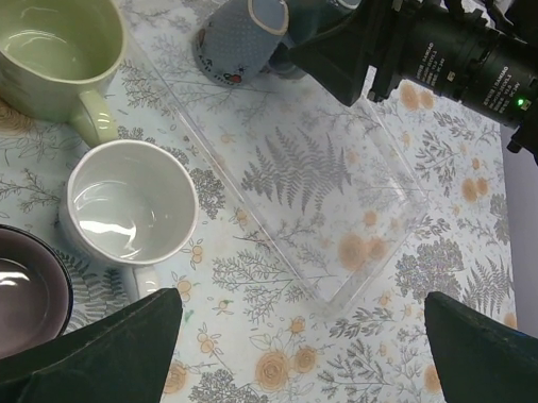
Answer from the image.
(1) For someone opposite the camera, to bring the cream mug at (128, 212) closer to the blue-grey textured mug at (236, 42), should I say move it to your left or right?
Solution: Left
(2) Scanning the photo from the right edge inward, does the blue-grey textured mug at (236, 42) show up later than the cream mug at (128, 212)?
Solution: No
